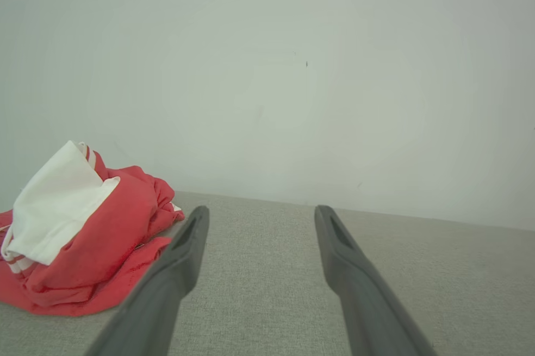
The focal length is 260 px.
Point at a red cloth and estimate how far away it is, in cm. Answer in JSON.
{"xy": [82, 285], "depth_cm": 22.5}
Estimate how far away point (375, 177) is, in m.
0.643
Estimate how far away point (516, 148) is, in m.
0.609
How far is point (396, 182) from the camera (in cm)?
64.9
